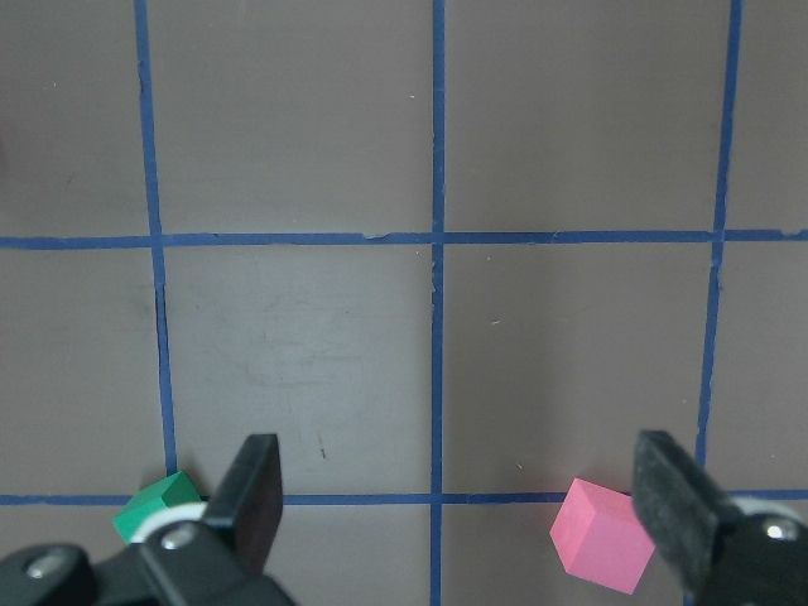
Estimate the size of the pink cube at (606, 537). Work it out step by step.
Actual span ~ 8.2 cm
Edges: (556, 519), (651, 554)
Span in pixels = sqrt((651 - 556)**2 + (554 - 519)**2) = 101 px
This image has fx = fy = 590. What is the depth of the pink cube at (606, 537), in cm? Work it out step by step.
Distance = focal length * actual span / span in pixels = 590 * 8.2 / 101 = 47.9 cm
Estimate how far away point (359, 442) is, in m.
0.528
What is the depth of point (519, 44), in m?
0.475
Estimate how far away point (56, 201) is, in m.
0.492
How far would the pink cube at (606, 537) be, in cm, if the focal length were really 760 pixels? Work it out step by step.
Distance = focal length * actual span / span in pixels = 760 * 8.2 / 101 = 61.7 cm
